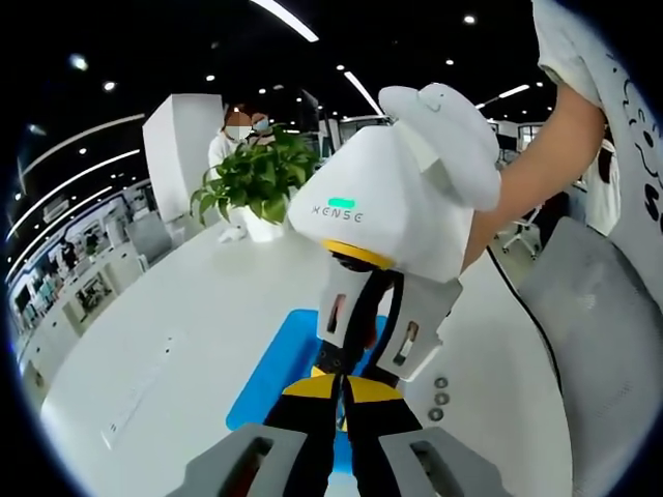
(1) farther from camera: the surface at 295,158 or the surface at 352,224?
[a] the surface at 295,158
[b] the surface at 352,224
Solution: [a] the surface at 295,158
(2) Tell me the depth offset from the surface at 321,278 to the surface at 488,114.
[a] 127.5 inches
[b] 89.1 inches
Solution: [a] 127.5 inches
(3) Which lies at the greater depth: the surface at 342,124 or the surface at 260,419?
[a] the surface at 260,419
[b] the surface at 342,124
Solution: [b] the surface at 342,124
(4) What distance is the surface at 450,210 from the camera at?
[a] 3.0 inches
[b] 6.3 inches
[c] 13.5 inches
Solution: [a] 3.0 inches
(5) How far do you reckon the surface at 295,158 is from the surface at 260,419?
[a] 10.9 inches
[b] 23.1 inches
Solution: [b] 23.1 inches
